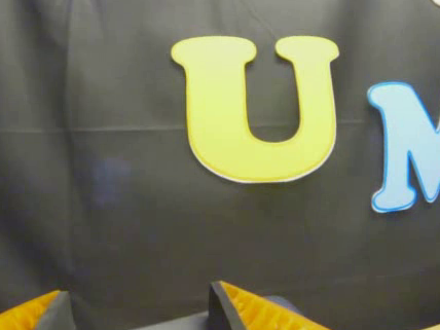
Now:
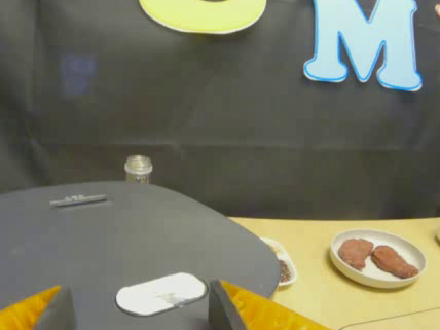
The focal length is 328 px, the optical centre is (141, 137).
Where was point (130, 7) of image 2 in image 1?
[180, 155]
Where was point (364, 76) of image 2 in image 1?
[432, 195]
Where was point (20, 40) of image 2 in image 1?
[52, 190]
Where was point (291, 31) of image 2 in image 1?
[359, 159]
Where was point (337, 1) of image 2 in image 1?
[406, 113]
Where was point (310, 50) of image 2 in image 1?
[380, 179]
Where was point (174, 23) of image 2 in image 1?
[234, 173]
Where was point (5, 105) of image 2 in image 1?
[43, 260]
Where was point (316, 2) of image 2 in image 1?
[385, 120]
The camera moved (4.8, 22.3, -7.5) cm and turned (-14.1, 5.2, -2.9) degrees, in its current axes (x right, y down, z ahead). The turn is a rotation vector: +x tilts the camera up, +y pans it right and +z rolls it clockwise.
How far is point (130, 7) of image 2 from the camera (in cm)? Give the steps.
In image 1: (180, 155)
Lens distortion: too large to triangulate
Depth ≈ 70.7 cm
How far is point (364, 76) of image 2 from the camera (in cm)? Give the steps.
In image 1: (432, 195)
Lens distortion: too large to triangulate
Depth ≈ 69.7 cm
